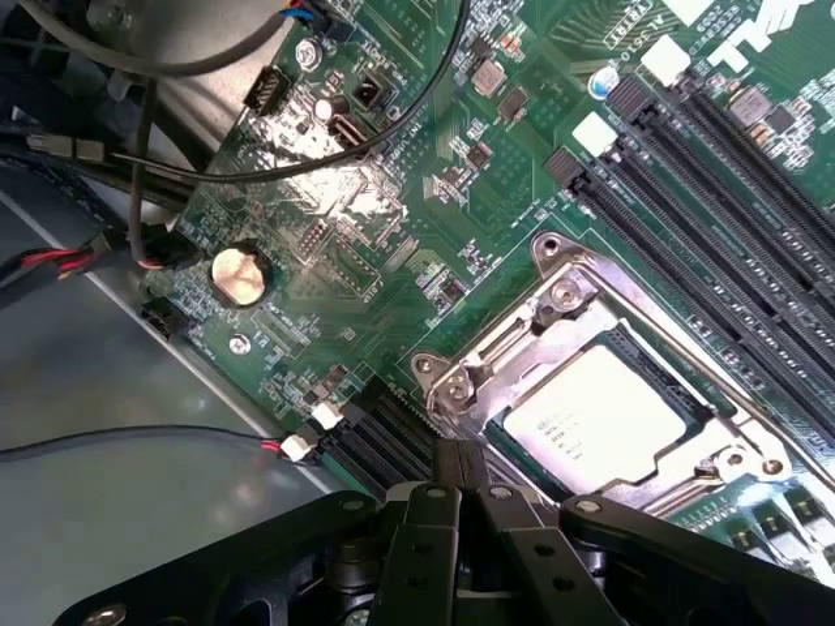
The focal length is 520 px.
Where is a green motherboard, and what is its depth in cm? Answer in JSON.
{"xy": [398, 248], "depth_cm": 16.3}
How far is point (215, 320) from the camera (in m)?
0.192
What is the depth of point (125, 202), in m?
0.207
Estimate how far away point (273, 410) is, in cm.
20.0
